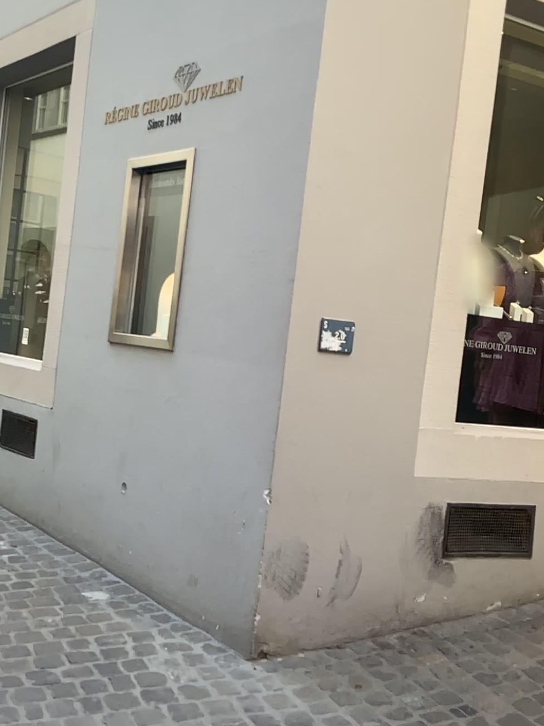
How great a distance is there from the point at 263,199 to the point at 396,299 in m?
0.62

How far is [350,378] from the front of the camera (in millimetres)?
3223

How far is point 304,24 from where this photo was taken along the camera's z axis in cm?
316

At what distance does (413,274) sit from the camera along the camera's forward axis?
3.32m

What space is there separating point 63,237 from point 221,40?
56.8 inches

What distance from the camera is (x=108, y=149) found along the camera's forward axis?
166 inches

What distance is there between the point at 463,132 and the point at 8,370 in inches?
113

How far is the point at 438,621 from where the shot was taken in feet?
11.4

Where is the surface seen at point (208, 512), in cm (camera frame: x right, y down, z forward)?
(-24, 56, 335)

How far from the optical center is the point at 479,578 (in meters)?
3.62

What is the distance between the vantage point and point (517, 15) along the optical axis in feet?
11.8

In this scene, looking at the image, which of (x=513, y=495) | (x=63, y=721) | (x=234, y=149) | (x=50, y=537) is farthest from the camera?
(x=50, y=537)

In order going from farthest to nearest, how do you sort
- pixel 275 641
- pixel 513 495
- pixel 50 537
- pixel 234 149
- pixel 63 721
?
pixel 50 537, pixel 513 495, pixel 234 149, pixel 275 641, pixel 63 721

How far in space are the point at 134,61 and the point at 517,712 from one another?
315 cm

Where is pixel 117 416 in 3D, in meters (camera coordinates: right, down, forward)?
(-0.69, 0.24, 3.93)

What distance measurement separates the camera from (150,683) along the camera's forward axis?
2.84m

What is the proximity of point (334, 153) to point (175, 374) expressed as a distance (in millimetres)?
1106

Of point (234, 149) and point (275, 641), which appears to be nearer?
point (275, 641)

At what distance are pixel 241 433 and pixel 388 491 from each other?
0.60 m

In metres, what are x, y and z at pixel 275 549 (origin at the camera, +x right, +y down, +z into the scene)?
(0.01, 0.66, 3.15)

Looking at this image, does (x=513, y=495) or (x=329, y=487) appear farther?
(x=513, y=495)

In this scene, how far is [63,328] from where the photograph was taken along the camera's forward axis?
4.35 meters
